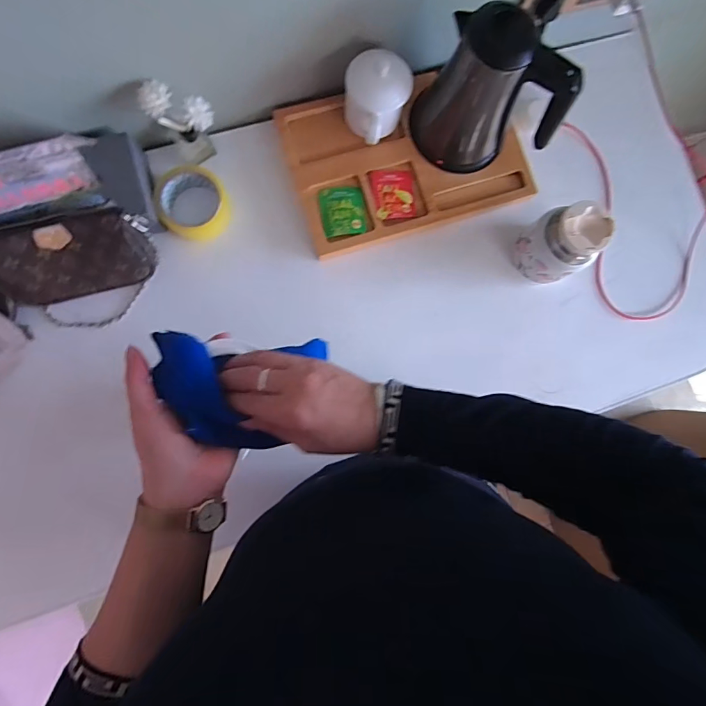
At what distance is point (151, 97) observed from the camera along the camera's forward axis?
1.750ft

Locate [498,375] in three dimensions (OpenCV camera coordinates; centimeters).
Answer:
(23.1, 3.6, 67.7)

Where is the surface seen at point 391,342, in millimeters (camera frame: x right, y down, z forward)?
(60, -15, 654)

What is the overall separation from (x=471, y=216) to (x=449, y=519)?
44.9 cm

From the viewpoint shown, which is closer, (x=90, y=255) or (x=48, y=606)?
(x=90, y=255)

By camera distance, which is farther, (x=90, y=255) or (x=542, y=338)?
(x=542, y=338)

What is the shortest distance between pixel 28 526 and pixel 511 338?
29.73 inches

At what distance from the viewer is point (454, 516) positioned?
407 mm

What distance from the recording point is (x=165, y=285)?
2.079 feet

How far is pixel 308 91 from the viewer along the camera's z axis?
2.155ft

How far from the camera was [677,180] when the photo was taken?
0.695m

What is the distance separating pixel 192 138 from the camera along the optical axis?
2.037ft

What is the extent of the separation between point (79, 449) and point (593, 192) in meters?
0.924

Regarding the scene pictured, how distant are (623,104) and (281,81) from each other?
558 millimetres

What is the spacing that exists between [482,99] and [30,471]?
0.798 meters

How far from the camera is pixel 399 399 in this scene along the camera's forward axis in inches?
13.63

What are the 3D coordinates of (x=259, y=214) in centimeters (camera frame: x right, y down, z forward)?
(-13.4, -20.1, 62.9)

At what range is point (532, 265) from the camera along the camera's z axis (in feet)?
2.061

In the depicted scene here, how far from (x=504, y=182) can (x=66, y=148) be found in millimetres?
594

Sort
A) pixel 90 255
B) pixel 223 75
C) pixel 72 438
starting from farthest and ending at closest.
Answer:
pixel 223 75, pixel 72 438, pixel 90 255

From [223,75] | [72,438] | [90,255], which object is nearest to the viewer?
[90,255]

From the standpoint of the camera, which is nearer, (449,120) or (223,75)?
(449,120)

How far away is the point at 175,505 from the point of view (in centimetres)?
33.6
